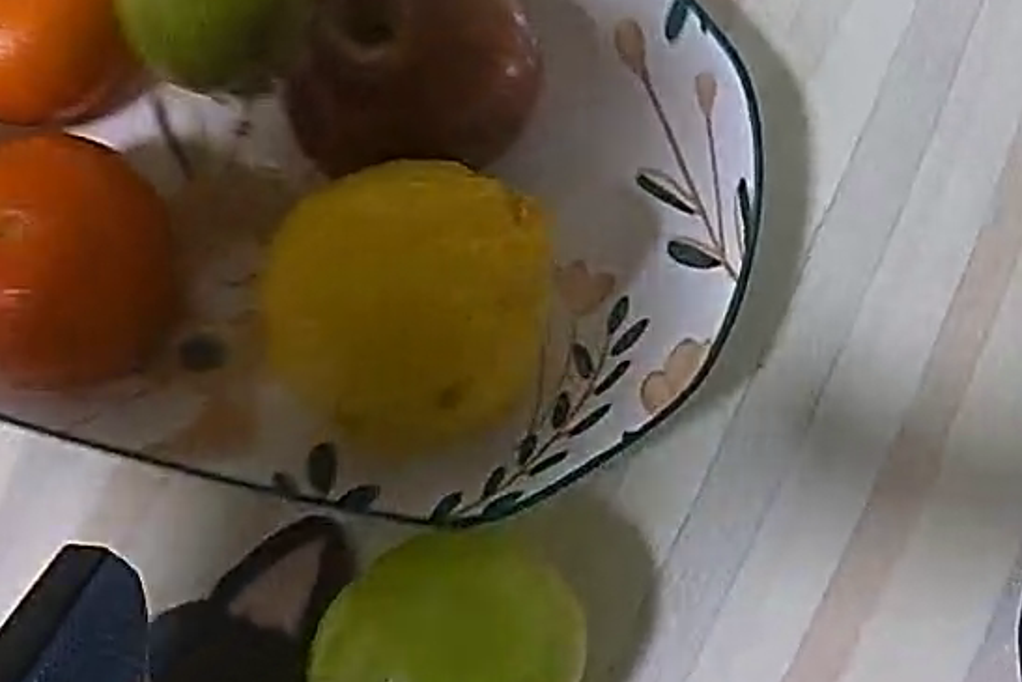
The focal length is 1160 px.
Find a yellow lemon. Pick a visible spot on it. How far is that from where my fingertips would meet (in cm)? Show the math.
Where the fingertips would meet: pixel (590, 561), depth ~ 12.9 cm
Yellow lemon: pixel (415, 273), depth ~ 22.4 cm
Ahead = object depth - fingertip depth = 22.4 - 12.9 = 9.5 cm
Right of the fingertips ~ -3.3 cm
Down from the fingertips ~ -3.0 cm
Total distance = sqrt(ahead**2 + right**2 + down**2) = sqrt(9.5**2 + (-3.3)**2 + (-3.0)**2) = 10.5 cm
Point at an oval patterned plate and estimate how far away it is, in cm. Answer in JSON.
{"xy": [643, 146], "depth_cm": 28.6}
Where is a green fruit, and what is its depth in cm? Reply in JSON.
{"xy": [447, 662], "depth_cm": 21.4}
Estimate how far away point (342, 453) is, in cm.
26.3
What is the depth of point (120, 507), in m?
0.284
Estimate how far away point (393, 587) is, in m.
0.224
